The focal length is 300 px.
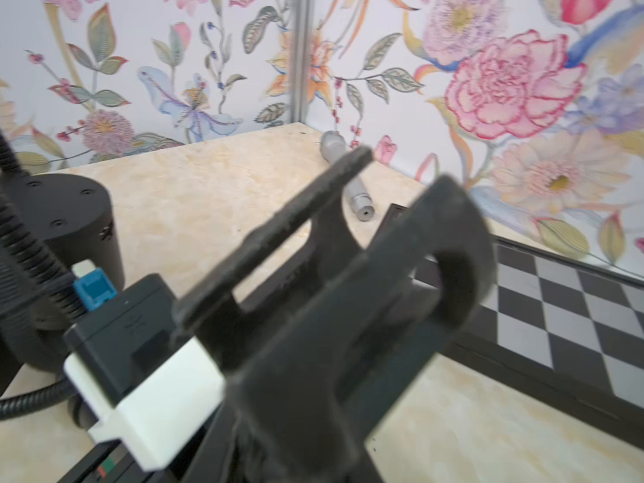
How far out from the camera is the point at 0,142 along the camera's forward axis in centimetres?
13.9

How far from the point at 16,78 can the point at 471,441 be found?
72.0cm

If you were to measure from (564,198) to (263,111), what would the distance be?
0.59m

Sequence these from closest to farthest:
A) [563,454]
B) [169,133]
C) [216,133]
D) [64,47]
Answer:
1. [563,454]
2. [64,47]
3. [169,133]
4. [216,133]

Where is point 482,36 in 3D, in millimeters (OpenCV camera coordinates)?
(218, -265, 440)

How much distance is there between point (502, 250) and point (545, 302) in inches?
2.67

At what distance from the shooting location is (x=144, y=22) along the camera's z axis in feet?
1.55

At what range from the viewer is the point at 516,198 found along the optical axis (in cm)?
47.8

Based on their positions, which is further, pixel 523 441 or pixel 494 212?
pixel 494 212

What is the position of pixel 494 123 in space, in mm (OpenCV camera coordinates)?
(244, -159, 465)

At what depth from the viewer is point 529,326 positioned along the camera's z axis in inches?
10.97

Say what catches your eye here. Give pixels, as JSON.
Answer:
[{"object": "black U-shaped clip", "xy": [470, 222]}]

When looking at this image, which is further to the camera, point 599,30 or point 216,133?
point 216,133

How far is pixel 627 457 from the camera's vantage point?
0.25 meters

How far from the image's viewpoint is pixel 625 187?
1.302 feet

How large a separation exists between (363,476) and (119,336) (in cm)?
7.8

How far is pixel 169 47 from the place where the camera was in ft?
1.69

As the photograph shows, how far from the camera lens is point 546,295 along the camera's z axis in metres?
0.31
